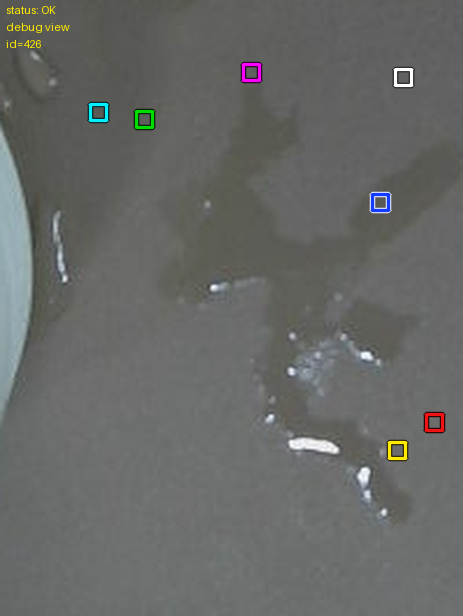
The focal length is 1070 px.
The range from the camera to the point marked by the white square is 0.142m.
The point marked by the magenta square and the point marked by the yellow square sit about 0.061m from each other.
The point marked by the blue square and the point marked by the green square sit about 0.035m from each other.
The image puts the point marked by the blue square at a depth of 0.149m.
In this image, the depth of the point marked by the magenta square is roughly 0.146m.
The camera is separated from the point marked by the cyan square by 0.153m.
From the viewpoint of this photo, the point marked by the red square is 0.161m away.
